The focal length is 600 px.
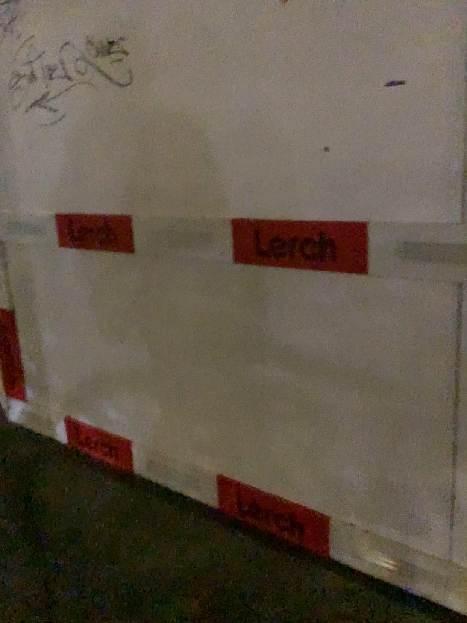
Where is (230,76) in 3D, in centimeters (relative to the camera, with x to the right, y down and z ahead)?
(-1, -73, 188)

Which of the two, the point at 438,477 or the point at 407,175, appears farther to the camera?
the point at 438,477

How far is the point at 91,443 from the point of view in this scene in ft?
9.29

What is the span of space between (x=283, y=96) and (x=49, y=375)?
6.24 feet

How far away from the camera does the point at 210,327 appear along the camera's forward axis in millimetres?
2202

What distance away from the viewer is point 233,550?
212cm

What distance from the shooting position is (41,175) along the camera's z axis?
105 inches

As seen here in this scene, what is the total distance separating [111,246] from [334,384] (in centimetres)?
109

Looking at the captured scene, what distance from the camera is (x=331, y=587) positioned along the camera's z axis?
1.90 m

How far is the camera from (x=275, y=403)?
6.83ft

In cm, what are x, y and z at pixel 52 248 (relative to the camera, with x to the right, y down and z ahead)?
(-81, -28, 271)

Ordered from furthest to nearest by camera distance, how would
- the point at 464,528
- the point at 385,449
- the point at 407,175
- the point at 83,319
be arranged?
the point at 83,319, the point at 385,449, the point at 464,528, the point at 407,175

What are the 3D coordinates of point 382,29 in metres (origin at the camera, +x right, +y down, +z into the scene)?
(0.38, -0.72, 1.53)

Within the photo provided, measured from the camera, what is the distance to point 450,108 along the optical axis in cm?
147

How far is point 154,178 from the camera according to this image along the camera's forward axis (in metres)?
2.21

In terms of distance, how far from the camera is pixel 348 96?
1637mm

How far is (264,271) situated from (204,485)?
3.09 feet

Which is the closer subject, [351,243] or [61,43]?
[351,243]

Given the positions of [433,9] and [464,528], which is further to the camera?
[464,528]

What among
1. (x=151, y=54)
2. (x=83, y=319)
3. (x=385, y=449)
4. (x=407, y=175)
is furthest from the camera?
(x=83, y=319)

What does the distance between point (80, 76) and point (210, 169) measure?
0.74m

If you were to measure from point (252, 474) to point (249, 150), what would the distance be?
45.6 inches

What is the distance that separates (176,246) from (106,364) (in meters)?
0.75
